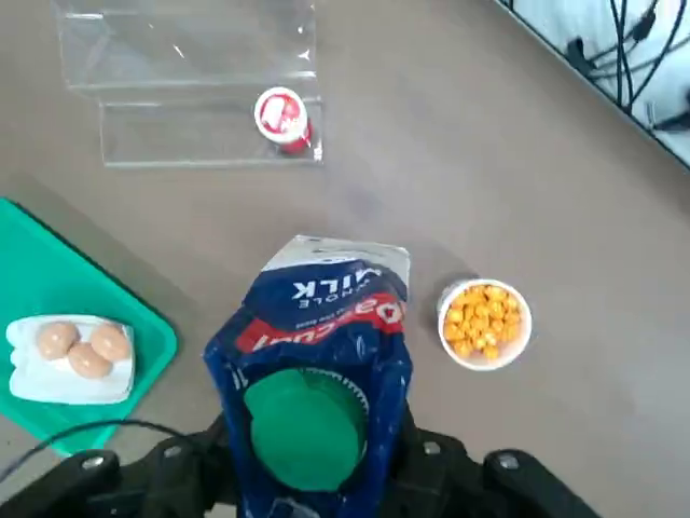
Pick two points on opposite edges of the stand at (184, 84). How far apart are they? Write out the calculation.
Actual span ≈ 34.0 cm
Edges: (66, 84), (318, 84)
Span in pixels = 318 - 66 = 252 px
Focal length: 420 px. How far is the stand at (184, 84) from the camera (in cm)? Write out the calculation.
Distance = focal length * actual span / span in pixels = 420 * 34.0 / 252 = 56.7 cm
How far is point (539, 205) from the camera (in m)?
0.57
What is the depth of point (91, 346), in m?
0.59
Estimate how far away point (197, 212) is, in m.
0.58
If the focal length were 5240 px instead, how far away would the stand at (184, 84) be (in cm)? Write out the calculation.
Distance = focal length * actual span / span in pixels = 5240 * 34.0 / 252 = 707.0 cm
